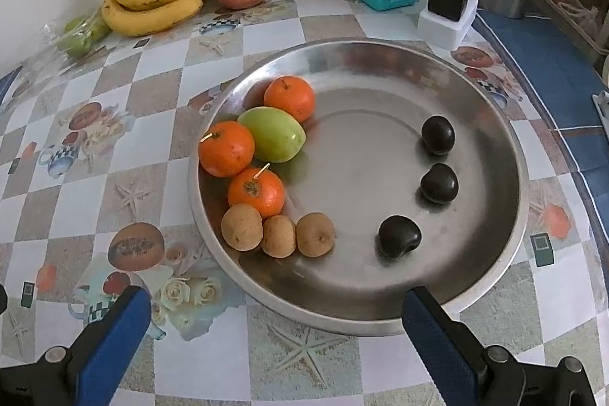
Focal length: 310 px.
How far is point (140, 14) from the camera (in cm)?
35.1
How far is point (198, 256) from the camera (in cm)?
21.1
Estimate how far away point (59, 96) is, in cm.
35.1
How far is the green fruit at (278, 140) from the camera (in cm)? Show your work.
Physical size ~ 4.3 cm
Opposite edges: (261, 106), (288, 160)
Size in pixels = sqrt((288 - 261)**2 + (160 - 106)**2) = 60 px
Distance = focal length * physical size / size in pixels = 310 * 4.3 / 60 = 22.2 cm
